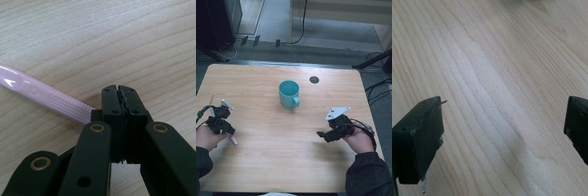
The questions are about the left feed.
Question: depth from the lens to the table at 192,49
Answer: The table at 192,49 sits about 12.4 cm away.

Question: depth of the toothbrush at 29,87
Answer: The toothbrush at 29,87 sits about 10.9 cm away.

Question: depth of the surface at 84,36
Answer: The surface at 84,36 sits about 11.1 cm away.

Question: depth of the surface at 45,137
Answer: The surface at 45,137 sits about 11.4 cm away.

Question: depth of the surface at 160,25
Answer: The surface at 160,25 sits about 11.8 cm away.

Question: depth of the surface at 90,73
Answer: The surface at 90,73 sits about 11.4 cm away.

